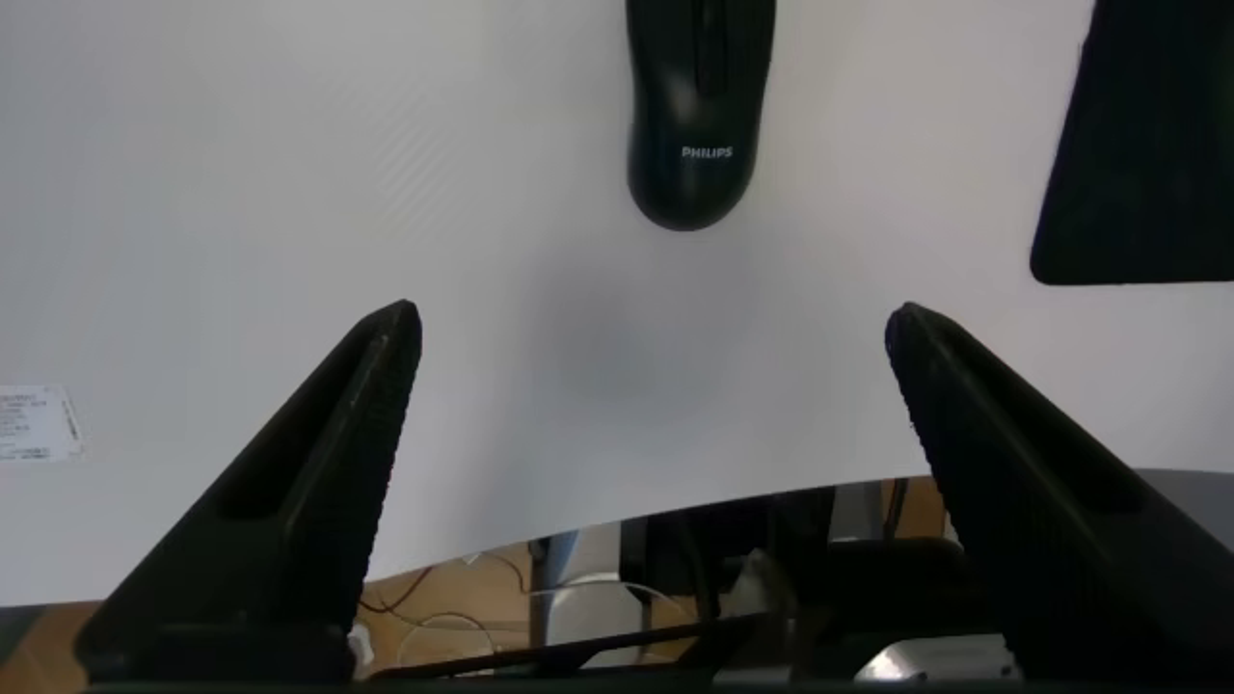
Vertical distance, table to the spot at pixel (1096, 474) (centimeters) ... 22.7
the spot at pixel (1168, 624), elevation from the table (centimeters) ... 24.6
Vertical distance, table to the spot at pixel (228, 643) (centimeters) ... 23.7
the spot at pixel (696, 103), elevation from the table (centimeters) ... 3.4
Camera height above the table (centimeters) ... 28.8
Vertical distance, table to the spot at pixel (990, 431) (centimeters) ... 21.7
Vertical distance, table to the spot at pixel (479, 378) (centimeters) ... 0.0
